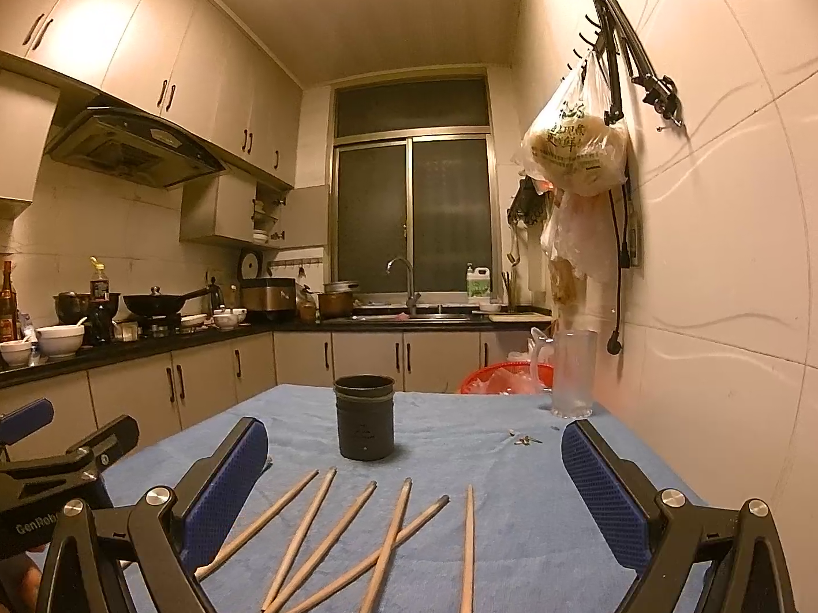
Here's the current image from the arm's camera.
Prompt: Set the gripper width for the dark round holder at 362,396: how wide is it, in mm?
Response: 71mm.

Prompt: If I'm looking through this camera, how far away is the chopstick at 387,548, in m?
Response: 0.253m.

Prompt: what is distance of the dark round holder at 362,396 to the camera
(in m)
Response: 0.425m.

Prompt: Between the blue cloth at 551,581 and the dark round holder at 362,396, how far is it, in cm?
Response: 29.9cm.

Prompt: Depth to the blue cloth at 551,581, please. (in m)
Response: 0.201m.

